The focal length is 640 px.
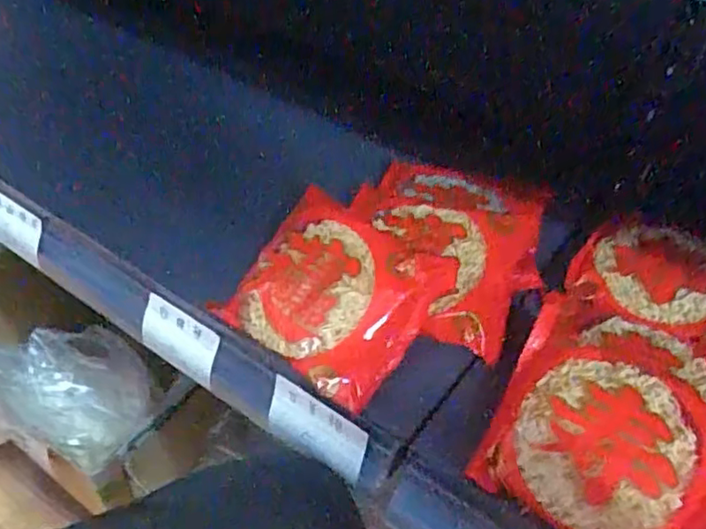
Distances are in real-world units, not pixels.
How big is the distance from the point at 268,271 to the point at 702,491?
282mm

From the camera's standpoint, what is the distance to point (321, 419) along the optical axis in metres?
0.38

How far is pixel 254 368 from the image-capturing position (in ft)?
1.35

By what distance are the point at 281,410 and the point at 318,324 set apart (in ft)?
0.20

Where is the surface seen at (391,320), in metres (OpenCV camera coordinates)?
(0.023, 0.034, 0.389)

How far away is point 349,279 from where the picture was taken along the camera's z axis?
15.58 inches

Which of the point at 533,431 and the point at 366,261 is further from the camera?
the point at 366,261

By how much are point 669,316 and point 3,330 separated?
0.65m

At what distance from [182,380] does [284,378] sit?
1.045 ft

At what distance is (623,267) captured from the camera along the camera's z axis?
0.46 m

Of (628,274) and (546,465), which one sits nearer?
(546,465)

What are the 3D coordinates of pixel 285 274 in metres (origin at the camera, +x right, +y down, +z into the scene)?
(-0.045, 0.007, 0.419)

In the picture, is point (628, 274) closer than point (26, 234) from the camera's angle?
Yes

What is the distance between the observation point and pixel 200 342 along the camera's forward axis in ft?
1.43

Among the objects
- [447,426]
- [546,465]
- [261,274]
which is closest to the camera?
[546,465]

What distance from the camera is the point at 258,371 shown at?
41.1cm

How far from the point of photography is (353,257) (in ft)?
1.33

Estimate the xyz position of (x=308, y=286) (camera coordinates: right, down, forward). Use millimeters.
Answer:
(-28, 15, 404)

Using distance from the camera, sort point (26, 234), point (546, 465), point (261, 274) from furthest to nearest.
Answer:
point (26, 234) > point (261, 274) > point (546, 465)

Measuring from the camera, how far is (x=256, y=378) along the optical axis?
0.41 metres

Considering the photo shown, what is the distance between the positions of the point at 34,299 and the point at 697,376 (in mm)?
653

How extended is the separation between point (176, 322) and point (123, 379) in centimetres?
28.5

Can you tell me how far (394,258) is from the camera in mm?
399
